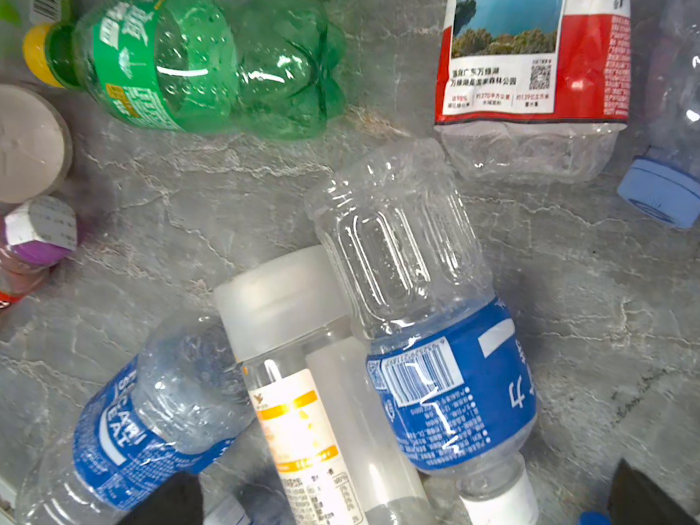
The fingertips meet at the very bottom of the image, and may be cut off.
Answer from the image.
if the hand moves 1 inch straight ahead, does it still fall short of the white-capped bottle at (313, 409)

Yep

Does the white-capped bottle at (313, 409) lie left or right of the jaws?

I'm going with left.

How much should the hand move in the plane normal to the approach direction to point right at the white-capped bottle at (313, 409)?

It's 3.8 cm left and 5.4 cm down in the gripper's frame.

